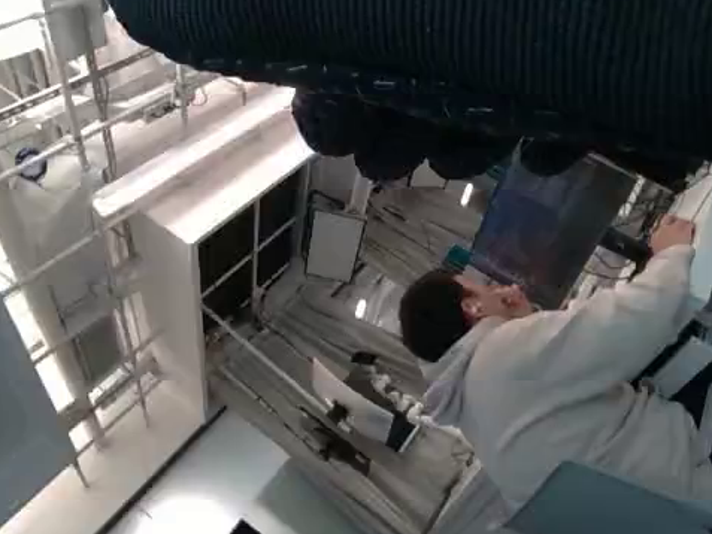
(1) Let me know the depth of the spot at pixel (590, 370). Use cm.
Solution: 99.0
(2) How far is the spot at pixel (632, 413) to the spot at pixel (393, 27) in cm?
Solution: 110.0
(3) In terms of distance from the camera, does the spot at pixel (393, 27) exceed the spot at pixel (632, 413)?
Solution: Nope
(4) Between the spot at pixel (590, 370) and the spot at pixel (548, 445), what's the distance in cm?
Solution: 15.2
